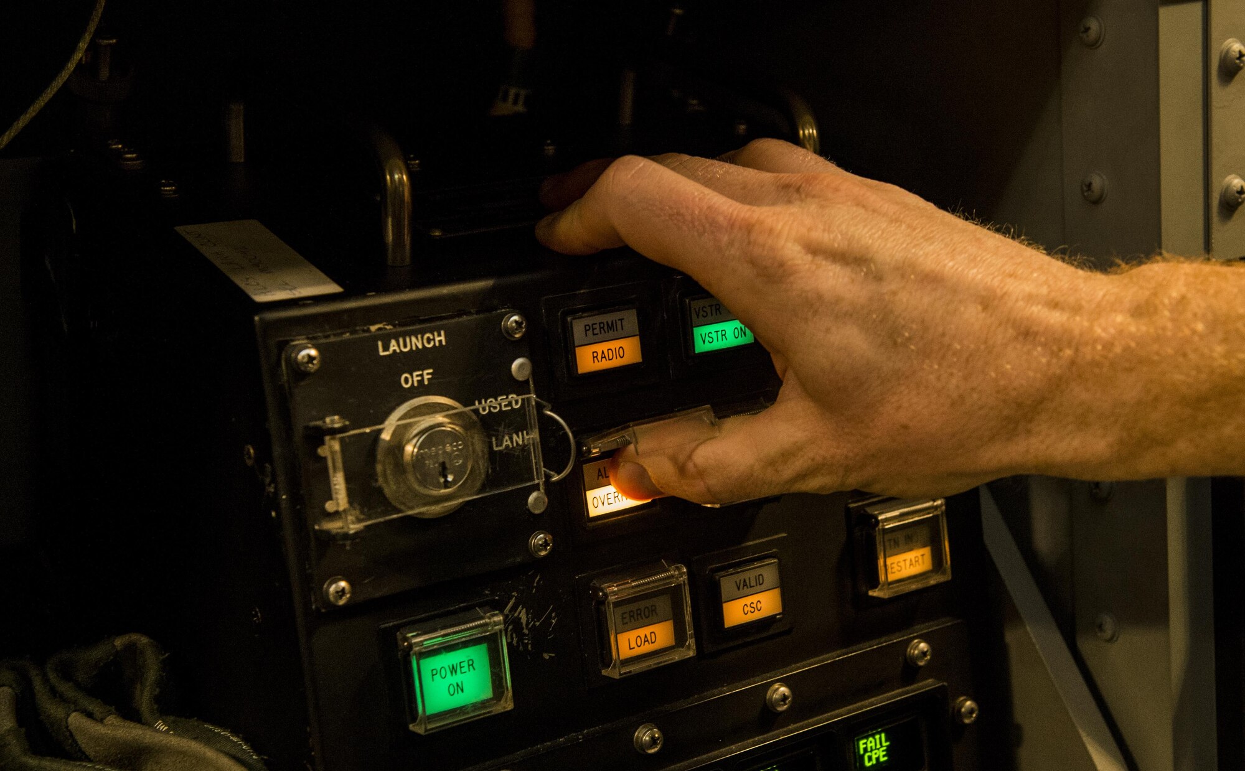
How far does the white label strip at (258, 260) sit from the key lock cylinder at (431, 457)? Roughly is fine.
3 in
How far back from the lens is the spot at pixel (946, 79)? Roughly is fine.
22 in
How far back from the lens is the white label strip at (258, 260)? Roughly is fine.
18 in
